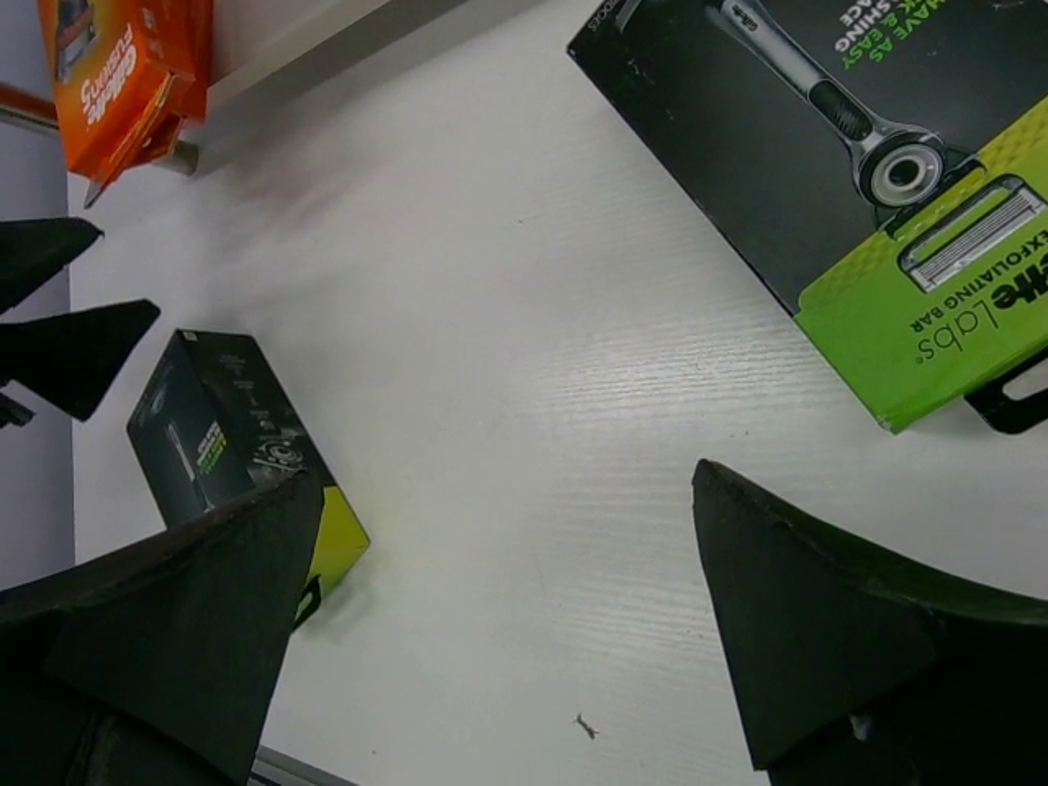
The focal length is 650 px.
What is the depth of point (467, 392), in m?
0.342
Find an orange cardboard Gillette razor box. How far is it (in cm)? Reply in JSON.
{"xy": [128, 61], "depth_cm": 32.0}
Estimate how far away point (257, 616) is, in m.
0.114
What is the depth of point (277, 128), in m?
0.439
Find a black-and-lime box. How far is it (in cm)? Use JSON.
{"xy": [216, 426], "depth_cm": 37.8}
